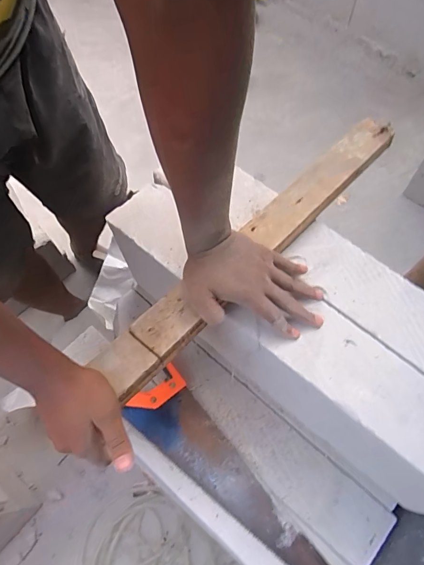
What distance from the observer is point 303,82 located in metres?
1.82

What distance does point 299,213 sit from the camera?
0.49m

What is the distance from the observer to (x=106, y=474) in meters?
0.90

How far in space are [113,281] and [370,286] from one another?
0.53 m

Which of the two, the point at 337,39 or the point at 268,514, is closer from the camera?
the point at 268,514

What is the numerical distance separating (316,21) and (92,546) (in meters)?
2.19

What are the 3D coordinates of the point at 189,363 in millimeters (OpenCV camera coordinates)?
(-38, 147, 637)

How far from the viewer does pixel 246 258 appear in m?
0.42

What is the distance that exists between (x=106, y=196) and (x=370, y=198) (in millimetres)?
1282

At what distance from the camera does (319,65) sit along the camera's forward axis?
1.82 metres

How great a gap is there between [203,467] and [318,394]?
0.21m

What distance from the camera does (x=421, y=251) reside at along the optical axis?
133.2 centimetres

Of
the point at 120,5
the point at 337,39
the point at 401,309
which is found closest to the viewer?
the point at 120,5

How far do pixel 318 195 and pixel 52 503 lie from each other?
0.93m

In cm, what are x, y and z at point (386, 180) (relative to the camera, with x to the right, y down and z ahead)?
(76.3, -43.8, 157.4)

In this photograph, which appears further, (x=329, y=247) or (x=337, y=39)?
(x=337, y=39)

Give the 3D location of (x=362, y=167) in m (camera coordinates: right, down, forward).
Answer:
(0.225, -0.169, 0.543)

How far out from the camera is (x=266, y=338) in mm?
439

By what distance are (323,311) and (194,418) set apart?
0.28 m

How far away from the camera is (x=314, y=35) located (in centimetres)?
179.8

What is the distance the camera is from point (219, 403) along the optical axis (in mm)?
598

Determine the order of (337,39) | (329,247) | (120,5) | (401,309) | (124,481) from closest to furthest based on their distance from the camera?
1. (120,5)
2. (401,309)
3. (329,247)
4. (124,481)
5. (337,39)

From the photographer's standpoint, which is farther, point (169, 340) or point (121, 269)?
point (121, 269)
